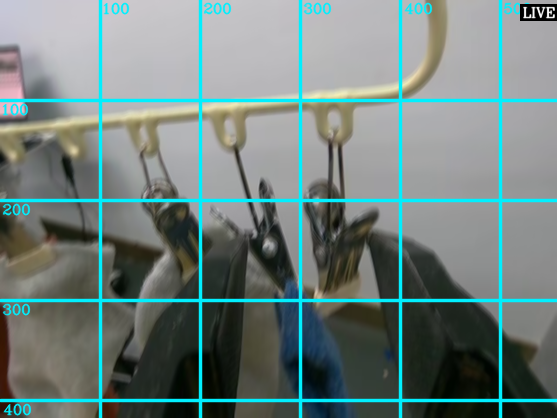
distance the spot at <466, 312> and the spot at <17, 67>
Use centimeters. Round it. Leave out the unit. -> 118
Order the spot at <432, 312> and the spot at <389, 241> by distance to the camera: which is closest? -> spot at <432, 312>
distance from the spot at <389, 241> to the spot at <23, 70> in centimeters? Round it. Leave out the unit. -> 115
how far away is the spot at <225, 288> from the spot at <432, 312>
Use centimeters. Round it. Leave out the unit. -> 4
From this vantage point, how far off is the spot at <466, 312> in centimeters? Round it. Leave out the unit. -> 7
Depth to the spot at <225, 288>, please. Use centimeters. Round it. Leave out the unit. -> 7
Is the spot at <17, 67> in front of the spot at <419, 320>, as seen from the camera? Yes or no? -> no
